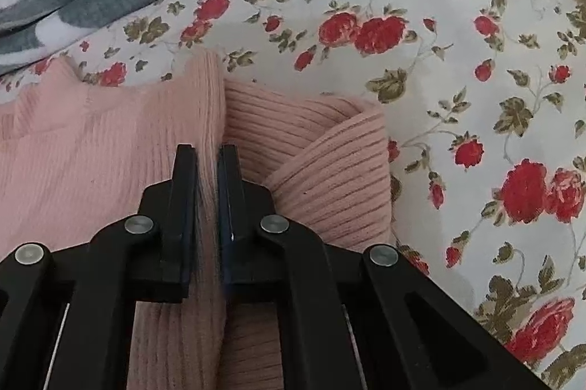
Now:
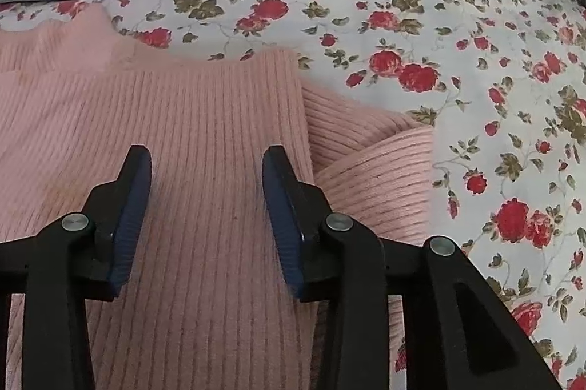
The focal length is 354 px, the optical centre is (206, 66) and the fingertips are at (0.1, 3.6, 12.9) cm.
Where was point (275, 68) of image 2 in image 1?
[197, 79]
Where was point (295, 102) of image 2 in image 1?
[217, 111]
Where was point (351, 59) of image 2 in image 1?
[298, 37]
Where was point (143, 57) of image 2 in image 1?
[97, 99]
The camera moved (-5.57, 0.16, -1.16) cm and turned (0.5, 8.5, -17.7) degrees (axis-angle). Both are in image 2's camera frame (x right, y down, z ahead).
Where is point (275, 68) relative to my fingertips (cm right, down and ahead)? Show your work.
In image 1: (197, 79)
Lens distortion: small
Corrected for the turn = (197, 79) rotated by (-0.5, -8.5, 17.7) degrees = (141, 71)
Shift in x = 141 - 275 = -134 px
Pixels from centre = 141 - 206 = -65 px
Depth = (focal length * move right - pixels from centre * move ahead) / shift = (354 * (-5.57) - (-65) * (-1.16)) / (-134) = (-1971.78 - 75.4) / (-134) = -2047.18 / (-134) = 15.3 cm
Right of the camera = (x - centre x) * depth / focal length = (275 - 206) * 15.3 / 354 = 3.0 cm
Down from the camera = (y - centre y) * depth / focal length = (68 - 66) * 15.3 / 354 = 0.1 cm
From the fingertips = (right, down, depth) - fingertips = (3.0, 0.1, 15.3) - (0.1, 3.6, 12.9) = (2.9, -3.5, 2.4) cm
Would the fingertips close on that exact spot? no
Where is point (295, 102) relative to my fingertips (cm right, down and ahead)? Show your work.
In image 1: (217, 111)
Lens distortion: small
Corrected for the turn = (217, 111) rotated by (-0.5, -8.5, 17.7) degrees = (150, 108)
Shift in x = 150 - 295 = -145 px
Pixels from centre = 150 - 206 = -56 px
Depth = (focal length * move right - pixels from centre * move ahead) / shift = (354 * (-5.57) - (-56) * (-1.16)) / (-145) = (-1971.78 - 64.96) / (-145) = -2036.74 / (-145) = 14.0 cm
Right of the camera = (x - centre x) * depth / focal length = (295 - 206) * 14.0 / 354 = 3.5 cm
Down from the camera = (y - centre y) * depth / focal length = (102 - 66) * 14.0 / 354 = 1.4 cm
From the fingertips = (right, down, depth) - fingertips = (3.5, 1.4, 14.0) - (0.1, 3.6, 12.9) = (3.4, -2.2, 1.1) cm
Would the fingertips close on that exact spot? no
